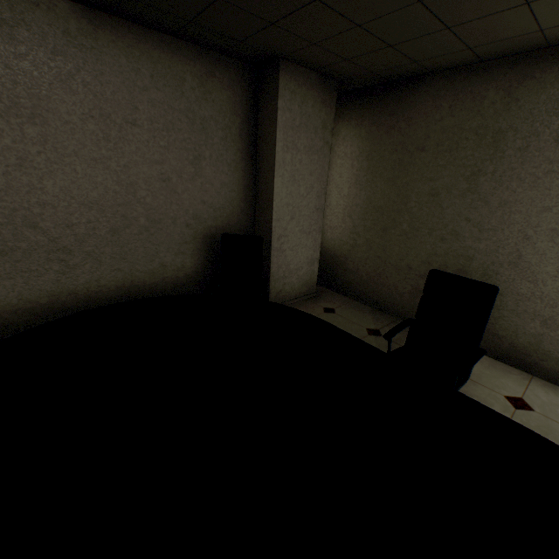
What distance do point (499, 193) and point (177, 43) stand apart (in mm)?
3546

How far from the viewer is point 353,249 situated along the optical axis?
14.4 feet

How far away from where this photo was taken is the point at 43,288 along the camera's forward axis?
2.60 m

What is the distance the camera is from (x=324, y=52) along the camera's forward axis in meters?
2.80

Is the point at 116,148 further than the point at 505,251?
No

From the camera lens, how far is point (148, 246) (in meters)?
3.08

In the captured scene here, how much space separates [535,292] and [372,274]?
1839 mm

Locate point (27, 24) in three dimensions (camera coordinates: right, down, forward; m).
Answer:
(-1.86, -1.89, 2.07)

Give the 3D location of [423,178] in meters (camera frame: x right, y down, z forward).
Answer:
(1.76, -1.24, 3.42)

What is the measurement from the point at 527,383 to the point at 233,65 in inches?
179

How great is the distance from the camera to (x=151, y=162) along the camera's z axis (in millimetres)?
2861

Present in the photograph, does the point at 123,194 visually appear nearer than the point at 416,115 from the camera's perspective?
Yes

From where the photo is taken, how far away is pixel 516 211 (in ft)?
9.23

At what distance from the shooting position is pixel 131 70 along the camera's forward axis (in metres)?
2.54

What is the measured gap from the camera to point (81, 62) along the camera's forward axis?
231 cm

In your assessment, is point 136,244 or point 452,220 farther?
point 452,220

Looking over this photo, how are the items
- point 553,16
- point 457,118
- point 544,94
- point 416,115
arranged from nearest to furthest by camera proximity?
point 553,16 < point 544,94 < point 457,118 < point 416,115

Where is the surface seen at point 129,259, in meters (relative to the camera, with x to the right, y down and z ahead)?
(-1.61, -0.21, 3.00)

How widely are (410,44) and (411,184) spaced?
146 cm

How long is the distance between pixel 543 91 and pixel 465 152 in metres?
0.70

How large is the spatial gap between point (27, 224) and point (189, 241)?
1.46 meters

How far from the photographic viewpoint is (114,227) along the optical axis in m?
2.82

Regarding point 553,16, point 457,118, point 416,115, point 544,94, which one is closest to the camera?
point 553,16
